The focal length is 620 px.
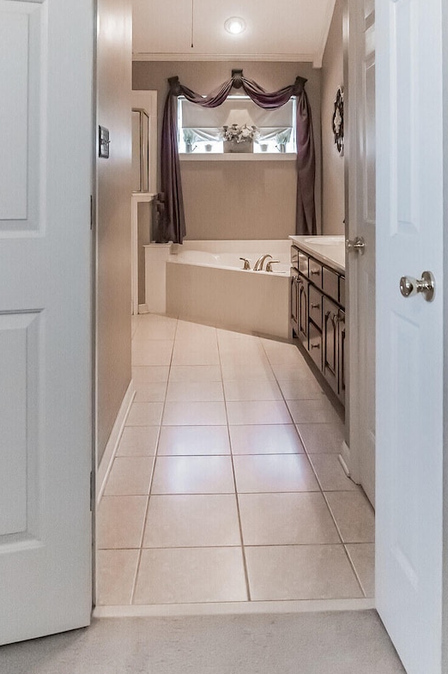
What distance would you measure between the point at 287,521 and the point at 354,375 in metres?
0.65

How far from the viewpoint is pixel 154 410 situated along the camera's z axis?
3510mm

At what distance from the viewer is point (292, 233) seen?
277 inches

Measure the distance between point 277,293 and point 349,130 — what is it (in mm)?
2922

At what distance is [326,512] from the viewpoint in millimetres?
2322

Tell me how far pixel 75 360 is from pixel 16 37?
0.79 m

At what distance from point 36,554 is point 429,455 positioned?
3.23 feet

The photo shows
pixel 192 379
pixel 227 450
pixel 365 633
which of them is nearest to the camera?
pixel 365 633

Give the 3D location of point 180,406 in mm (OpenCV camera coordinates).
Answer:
(-249, 397, 3585)

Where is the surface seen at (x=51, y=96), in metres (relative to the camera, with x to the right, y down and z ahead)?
(-0.42, -0.59, 1.49)

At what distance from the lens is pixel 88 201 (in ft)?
5.08

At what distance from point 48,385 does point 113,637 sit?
66 cm

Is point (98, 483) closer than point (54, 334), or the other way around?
point (54, 334)

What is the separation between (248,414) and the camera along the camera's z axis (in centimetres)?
344

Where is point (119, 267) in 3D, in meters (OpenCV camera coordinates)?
(-0.53, -0.36, 3.16)

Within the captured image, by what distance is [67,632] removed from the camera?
163 centimetres

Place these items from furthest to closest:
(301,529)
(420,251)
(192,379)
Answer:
(192,379) > (301,529) > (420,251)

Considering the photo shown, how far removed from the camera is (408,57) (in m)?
1.39

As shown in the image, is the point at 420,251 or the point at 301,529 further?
the point at 301,529

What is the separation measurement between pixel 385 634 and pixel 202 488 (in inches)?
41.3

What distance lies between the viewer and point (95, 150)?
156cm

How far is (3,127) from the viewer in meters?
1.46

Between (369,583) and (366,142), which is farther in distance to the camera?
(366,142)
